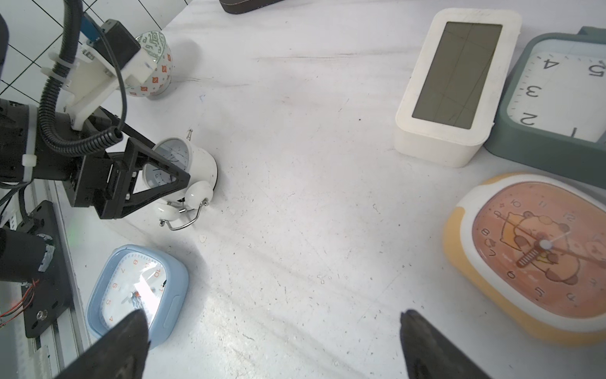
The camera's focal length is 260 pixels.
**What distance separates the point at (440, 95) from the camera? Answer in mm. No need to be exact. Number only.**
248

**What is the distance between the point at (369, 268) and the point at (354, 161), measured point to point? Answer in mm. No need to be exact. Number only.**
106

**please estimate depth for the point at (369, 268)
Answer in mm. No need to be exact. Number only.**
252

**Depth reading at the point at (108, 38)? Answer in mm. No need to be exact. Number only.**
195

